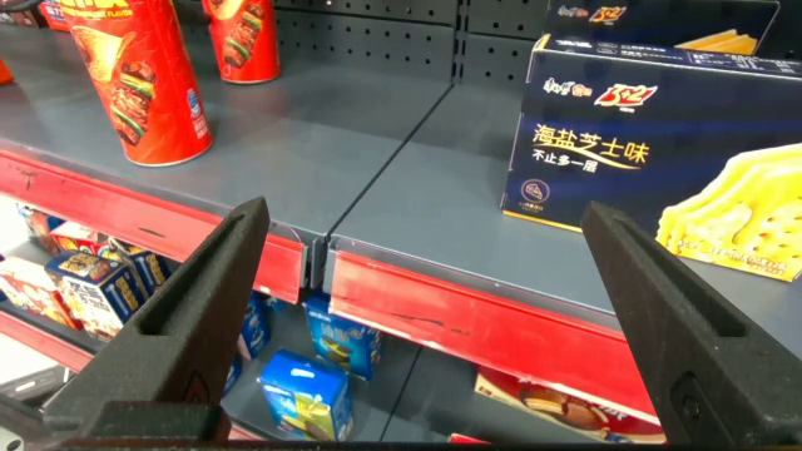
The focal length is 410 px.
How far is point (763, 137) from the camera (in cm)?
19.1
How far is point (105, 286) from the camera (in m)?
0.577
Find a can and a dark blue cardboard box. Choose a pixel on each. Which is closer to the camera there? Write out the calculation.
Can: pixel (127, 31), depth ≈ 27.3 cm
Dark blue cardboard box: pixel (305, 386), depth ≈ 51.4 cm
Compare the depths: 27.3 < 51.4
Answer: can
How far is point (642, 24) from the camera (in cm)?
34.8
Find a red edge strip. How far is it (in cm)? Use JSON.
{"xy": [530, 342], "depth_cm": 22.2}
